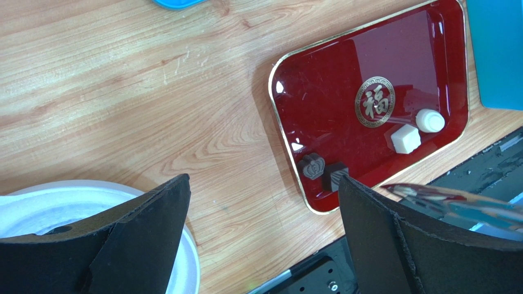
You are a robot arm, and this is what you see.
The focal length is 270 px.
In this picture, the red tray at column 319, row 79 is left of the gripper or right?
A. right
B. left
Answer: A
In this picture, the white plate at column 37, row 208 is left of the gripper or right?
A. left
B. right
Answer: A
How much does the wrist need to advance for the fingertips to be even with the white plate?
Answer: 0.7 centimeters
What's the remaining forward stroke to the red tray?
A. 13.8 centimeters
B. 19.7 centimeters
Answer: A
